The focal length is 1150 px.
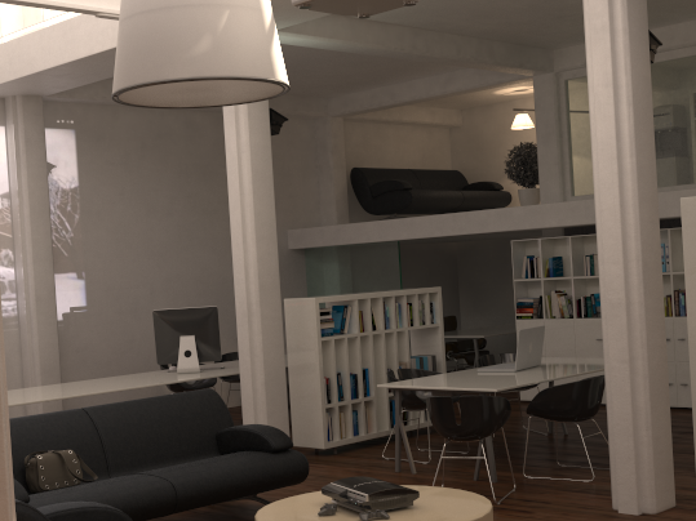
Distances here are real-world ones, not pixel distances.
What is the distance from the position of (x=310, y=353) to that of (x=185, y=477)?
4.26 metres

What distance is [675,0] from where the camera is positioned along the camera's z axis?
14701mm

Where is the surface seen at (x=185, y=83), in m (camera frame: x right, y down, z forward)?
(-1.19, -1.29, 8.32)

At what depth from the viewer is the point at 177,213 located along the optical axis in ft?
61.1

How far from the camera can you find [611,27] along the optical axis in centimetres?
974

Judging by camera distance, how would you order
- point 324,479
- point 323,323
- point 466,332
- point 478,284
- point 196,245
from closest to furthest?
point 324,479
point 323,323
point 196,245
point 466,332
point 478,284

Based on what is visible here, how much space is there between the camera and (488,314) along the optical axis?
77.0ft

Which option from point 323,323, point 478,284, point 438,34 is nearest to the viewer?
point 323,323

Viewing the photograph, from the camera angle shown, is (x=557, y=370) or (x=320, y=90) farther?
(x=320, y=90)

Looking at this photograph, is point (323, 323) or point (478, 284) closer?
point (323, 323)

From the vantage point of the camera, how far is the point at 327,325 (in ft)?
45.0

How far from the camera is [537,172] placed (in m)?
18.6

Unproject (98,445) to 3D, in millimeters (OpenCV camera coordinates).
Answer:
(-2193, 1630, 9943)

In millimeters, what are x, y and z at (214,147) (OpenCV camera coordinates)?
(-2248, -1904, 19292)

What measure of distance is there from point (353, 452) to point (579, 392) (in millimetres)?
3495

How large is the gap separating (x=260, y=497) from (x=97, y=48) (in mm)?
5787

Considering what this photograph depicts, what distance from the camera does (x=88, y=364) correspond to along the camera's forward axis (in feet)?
56.5

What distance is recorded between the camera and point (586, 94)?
17435 millimetres

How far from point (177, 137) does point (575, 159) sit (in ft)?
20.8

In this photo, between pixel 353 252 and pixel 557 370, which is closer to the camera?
pixel 557 370

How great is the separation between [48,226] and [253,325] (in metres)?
4.92

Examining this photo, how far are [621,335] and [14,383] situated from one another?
974 centimetres

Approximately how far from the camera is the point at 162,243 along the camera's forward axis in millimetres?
18379
